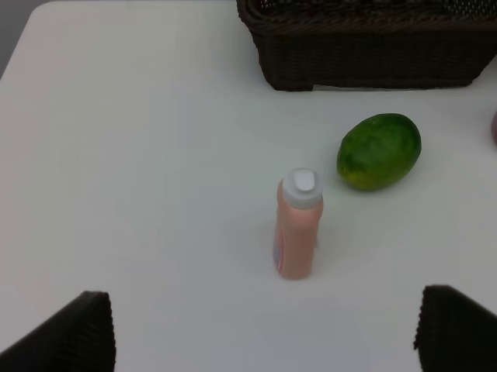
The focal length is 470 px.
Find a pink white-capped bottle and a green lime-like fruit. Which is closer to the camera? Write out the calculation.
Pink white-capped bottle: at (299, 225), depth ≈ 32.9 cm
Green lime-like fruit: at (379, 151), depth ≈ 40.8 cm
Depths: 32.9 < 40.8
Closer: pink white-capped bottle
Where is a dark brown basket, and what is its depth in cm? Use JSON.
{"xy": [364, 46], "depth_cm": 47.8}
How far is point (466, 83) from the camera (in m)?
0.531
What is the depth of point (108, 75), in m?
0.561
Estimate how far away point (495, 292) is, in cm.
38.9
